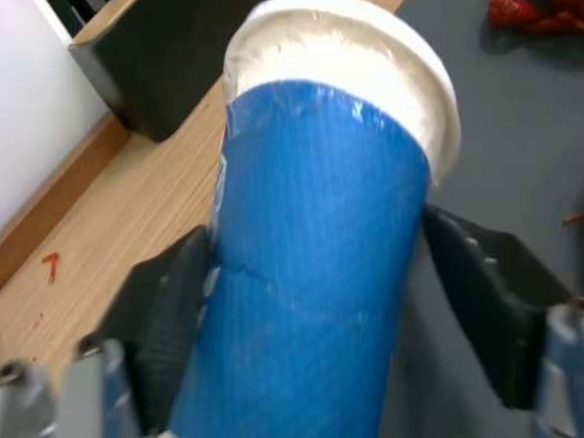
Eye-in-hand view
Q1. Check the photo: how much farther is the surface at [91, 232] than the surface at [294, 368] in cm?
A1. about 19.8 cm

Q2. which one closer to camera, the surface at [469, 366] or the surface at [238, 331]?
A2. the surface at [238, 331]

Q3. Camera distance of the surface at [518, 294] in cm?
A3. about 9.0 cm

